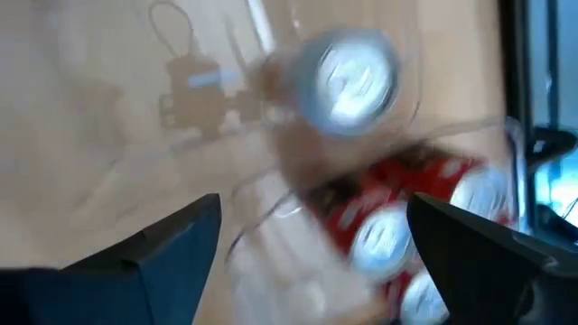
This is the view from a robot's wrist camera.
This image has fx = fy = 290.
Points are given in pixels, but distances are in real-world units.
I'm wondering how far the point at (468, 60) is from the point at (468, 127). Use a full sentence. The actual distance between the point at (468, 127) and the point at (468, 60) is close to 7.9cm.
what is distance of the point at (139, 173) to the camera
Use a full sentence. The range from the camera to the point at (139, 173) is 27.1cm.
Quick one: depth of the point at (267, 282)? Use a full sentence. The point at (267, 282) appears at a camera distance of 33.5cm.
